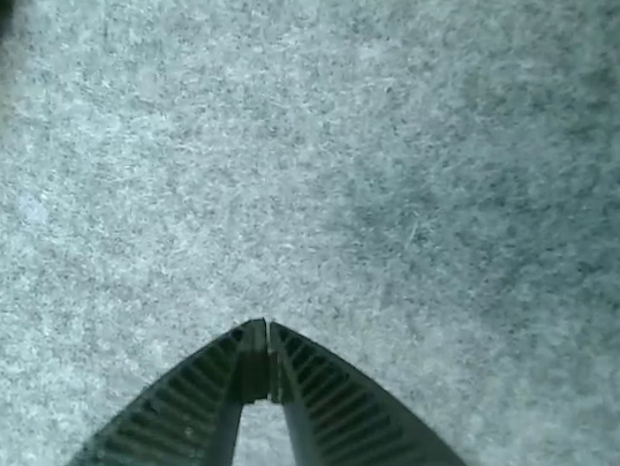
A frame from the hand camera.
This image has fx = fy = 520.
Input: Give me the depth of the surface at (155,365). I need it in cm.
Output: Somewhere near 17.5 cm.
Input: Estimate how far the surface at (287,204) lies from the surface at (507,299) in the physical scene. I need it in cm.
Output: Around 6.9 cm.
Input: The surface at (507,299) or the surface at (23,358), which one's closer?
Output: Looks like the surface at (507,299).
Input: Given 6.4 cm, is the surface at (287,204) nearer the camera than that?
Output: no
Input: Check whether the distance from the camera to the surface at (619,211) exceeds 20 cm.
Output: no
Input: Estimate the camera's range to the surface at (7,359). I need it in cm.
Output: 18.6 cm or so.
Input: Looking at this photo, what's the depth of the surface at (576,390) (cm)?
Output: The surface at (576,390) sits about 15.0 cm away.
